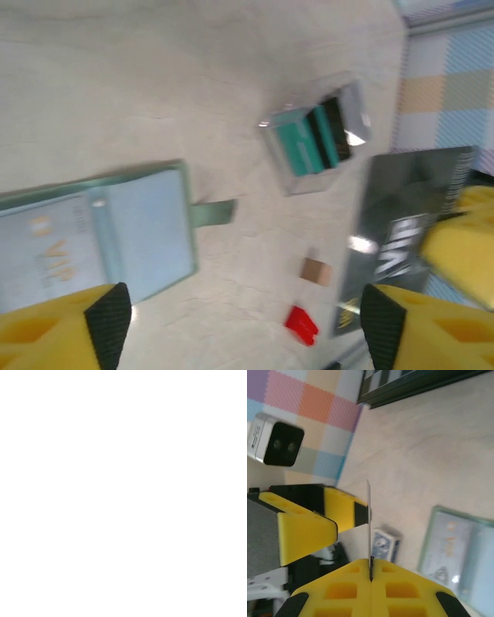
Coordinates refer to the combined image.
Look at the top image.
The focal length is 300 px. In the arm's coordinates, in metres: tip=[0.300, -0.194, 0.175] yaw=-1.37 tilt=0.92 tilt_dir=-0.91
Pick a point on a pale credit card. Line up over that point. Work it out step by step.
Pale credit card: pixel (58, 250)
Where the gripper would land: (63, 229)
Gap right in the image ~ -0.004 m
Gap up in the image ~ -0.013 m
Image right, in the arm's axes = (cos(yaw), sin(yaw)) = (cos(-1.37), sin(-1.37)) = (0.199, -0.980)
Image up, in the arm's axes = (-sin(yaw), cos(yaw)) = (0.980, 0.199)
Move = gap right * image right + gap up * image up = -0.004 * (0.199, -0.980) + (-0.013) * (0.980, 0.199) = (-0.014, 0.001) m
New position = tip + move = (0.300, -0.194) + (-0.014, 0.001) = (0.286, -0.193) m
Length of the move = sqrt((-0.014)**2 + 0.001**2) = 0.014 m
Lined up to begin with (within 0.02 m)? 0.014 < 0.02, so yes
